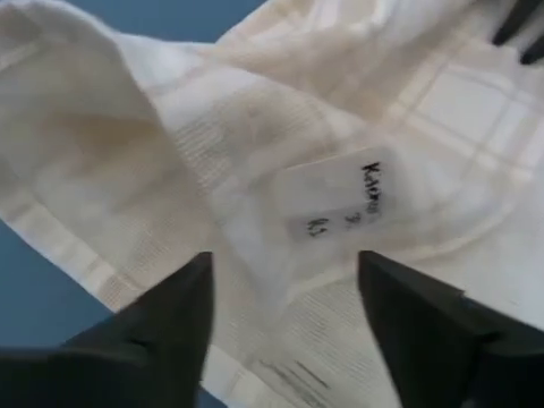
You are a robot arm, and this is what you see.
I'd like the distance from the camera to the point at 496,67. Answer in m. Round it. 0.22 m
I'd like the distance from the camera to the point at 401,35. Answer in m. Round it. 0.21 m
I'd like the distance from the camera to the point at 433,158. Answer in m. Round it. 0.19 m
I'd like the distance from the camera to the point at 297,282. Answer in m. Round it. 0.15 m
